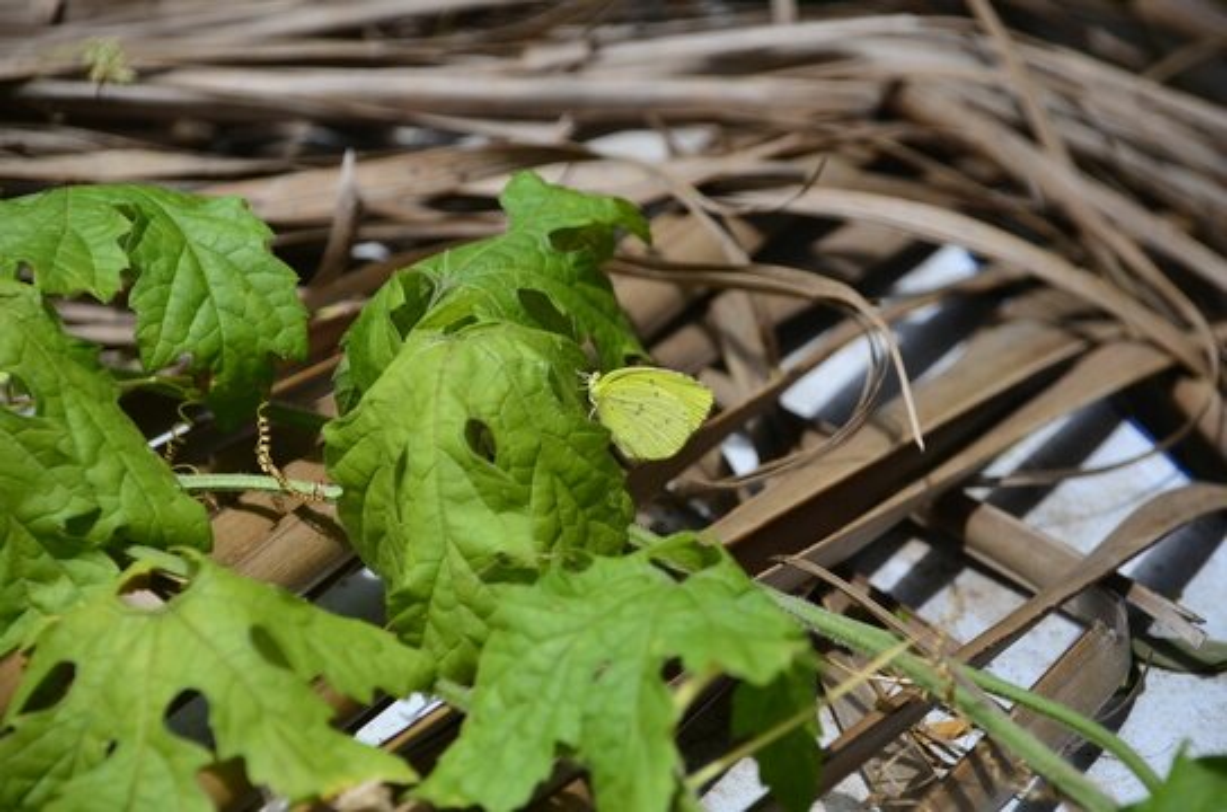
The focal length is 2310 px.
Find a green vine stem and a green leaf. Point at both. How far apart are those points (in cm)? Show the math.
Green vine stem: pixel (256, 486), depth ~ 43.9 cm
Green leaf: pixel (474, 479), depth ~ 40.4 cm
Offset in the image plane ~ 4.4 cm
Depth offset = 43.9 - 40.4 = 3.5 cm
Total distance = sqrt(offset in the image plane**2 + depth offset**2) = sqrt(4.4**2 + 3.5**2) = 5.6 cm
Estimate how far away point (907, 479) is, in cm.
50.4
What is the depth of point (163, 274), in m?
0.446
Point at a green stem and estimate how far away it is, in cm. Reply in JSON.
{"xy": [1070, 722], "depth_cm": 39.3}
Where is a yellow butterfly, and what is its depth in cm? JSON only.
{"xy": [648, 409], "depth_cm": 44.2}
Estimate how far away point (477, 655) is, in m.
0.399
